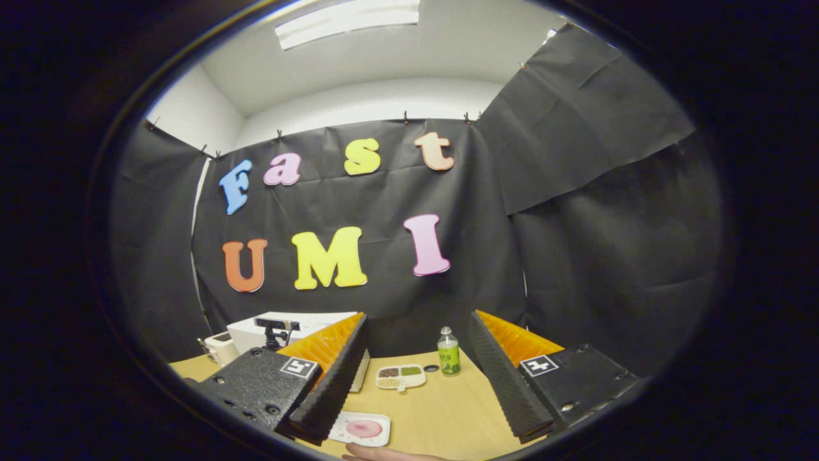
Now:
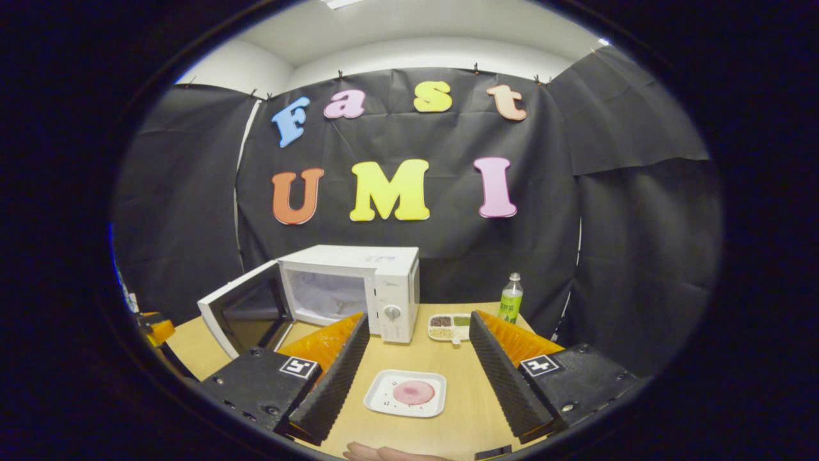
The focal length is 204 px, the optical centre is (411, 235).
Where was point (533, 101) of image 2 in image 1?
[461, 144]
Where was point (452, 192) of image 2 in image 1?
[386, 255]
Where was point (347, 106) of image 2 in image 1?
[284, 172]
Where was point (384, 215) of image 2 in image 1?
[325, 283]
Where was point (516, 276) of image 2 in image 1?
[446, 330]
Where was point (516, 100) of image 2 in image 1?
[443, 147]
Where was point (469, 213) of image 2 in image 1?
[404, 274]
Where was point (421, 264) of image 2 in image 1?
[368, 324]
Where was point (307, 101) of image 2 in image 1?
[249, 164]
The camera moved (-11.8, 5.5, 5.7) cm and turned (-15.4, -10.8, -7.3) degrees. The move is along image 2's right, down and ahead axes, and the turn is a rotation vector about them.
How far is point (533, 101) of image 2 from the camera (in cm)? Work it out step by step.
In image 1: (461, 144)
Lens distortion: too large to triangulate
Depth by eye ≈ 72.9 cm
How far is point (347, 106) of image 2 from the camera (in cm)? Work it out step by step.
In image 1: (284, 172)
Lens distortion: too large to triangulate
Depth by eye ≈ 82.5 cm
